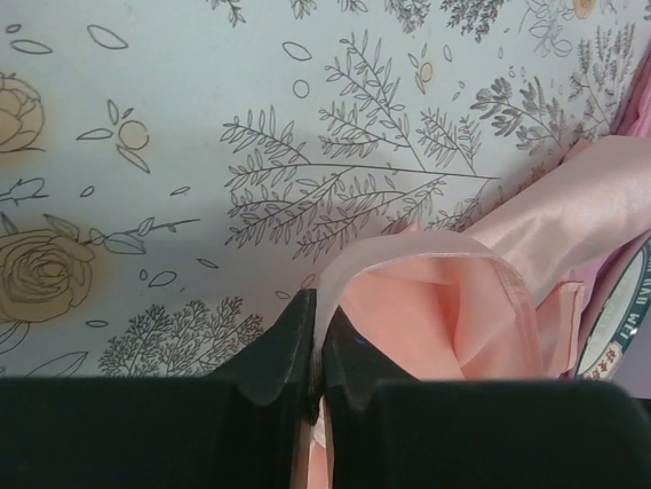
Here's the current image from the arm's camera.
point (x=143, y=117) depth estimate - 11.7 cm
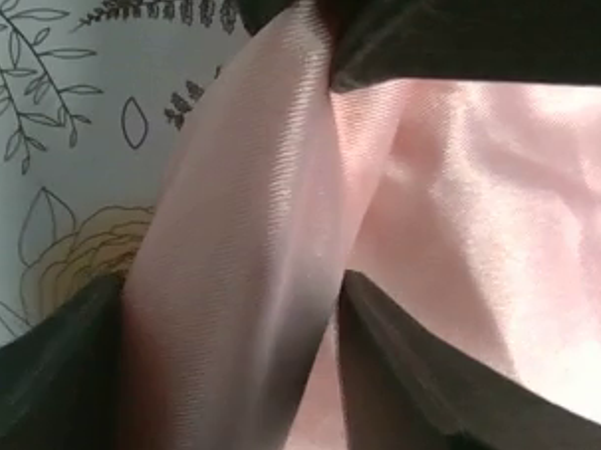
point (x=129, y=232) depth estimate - 14.8 cm
